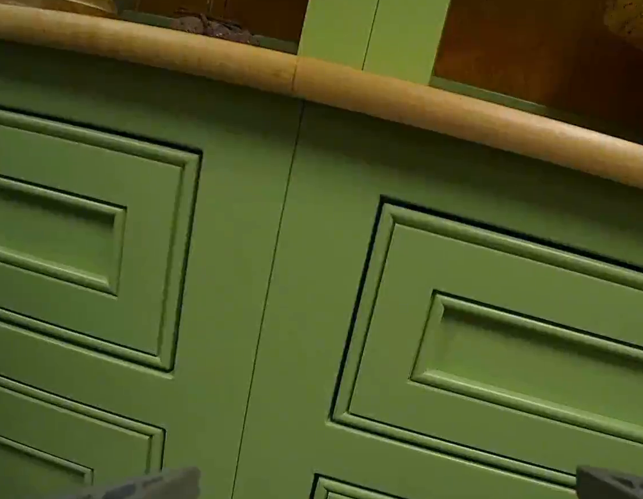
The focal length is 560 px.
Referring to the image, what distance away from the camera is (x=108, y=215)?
34.1cm

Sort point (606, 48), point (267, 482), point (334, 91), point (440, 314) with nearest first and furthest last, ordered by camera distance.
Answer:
1. point (334, 91)
2. point (440, 314)
3. point (267, 482)
4. point (606, 48)

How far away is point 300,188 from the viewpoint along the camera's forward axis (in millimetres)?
307

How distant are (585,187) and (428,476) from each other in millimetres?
191

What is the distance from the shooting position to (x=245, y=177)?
12.35 inches

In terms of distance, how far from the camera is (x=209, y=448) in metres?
0.35

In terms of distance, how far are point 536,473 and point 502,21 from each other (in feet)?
1.78

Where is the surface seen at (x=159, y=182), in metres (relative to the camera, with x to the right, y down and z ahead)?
(-0.092, -0.039, 0.326)

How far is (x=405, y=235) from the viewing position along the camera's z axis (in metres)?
0.30

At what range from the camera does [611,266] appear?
276 millimetres

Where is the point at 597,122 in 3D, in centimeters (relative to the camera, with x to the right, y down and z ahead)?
(32.8, -15.9, 64.4)

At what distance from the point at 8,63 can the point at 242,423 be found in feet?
0.84

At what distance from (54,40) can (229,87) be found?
3.78 inches

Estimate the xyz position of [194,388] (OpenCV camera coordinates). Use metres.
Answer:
(-0.081, 0.085, 0.346)

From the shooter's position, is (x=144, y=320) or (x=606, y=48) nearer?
(x=144, y=320)

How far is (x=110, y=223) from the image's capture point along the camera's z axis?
342 millimetres

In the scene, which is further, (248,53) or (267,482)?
(267,482)

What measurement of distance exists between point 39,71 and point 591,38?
23.11 inches

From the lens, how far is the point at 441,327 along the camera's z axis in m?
0.30

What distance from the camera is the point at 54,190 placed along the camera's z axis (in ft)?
1.13

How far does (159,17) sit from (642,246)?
26.30 inches

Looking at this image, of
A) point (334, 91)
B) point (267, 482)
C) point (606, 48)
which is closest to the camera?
point (334, 91)
